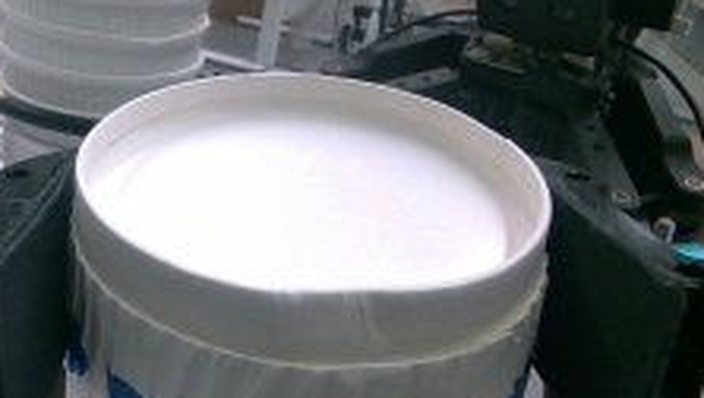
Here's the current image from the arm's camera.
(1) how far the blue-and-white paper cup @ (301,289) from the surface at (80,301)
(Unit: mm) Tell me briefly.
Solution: Going straight from the blue-and-white paper cup @ (301,289) to the surface at (80,301) covers 31 mm.
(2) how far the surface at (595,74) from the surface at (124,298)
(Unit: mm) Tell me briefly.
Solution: Going straight from the surface at (595,74) to the surface at (124,298) covers 201 mm.
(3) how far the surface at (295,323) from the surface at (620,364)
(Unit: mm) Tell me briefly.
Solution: Going straight from the surface at (295,323) to the surface at (620,364) covers 40 mm.
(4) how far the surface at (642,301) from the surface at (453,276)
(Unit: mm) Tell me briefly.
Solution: Going straight from the surface at (642,301) to the surface at (453,276) covers 20 mm.
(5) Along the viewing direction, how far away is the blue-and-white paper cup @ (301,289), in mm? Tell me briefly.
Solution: In this image, the depth of the blue-and-white paper cup @ (301,289) is roughly 68 mm.
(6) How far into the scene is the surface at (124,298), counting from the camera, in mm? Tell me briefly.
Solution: The surface at (124,298) appears at a camera distance of 73 mm.
